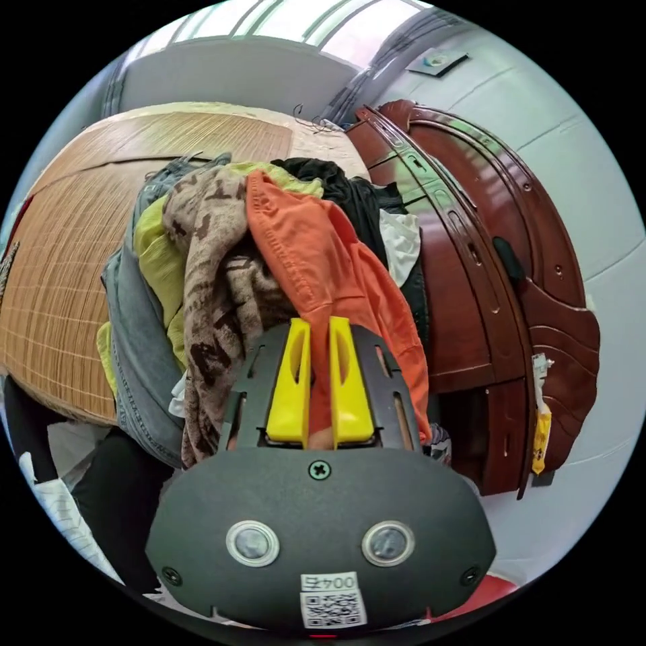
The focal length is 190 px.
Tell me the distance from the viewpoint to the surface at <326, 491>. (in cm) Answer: 4.0 cm
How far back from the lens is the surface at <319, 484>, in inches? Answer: 1.6 in
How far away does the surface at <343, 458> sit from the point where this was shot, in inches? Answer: 1.9 in
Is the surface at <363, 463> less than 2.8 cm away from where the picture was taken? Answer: no
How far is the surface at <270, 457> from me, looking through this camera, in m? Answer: 0.047 m
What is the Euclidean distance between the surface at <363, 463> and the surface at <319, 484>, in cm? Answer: 1.4 cm
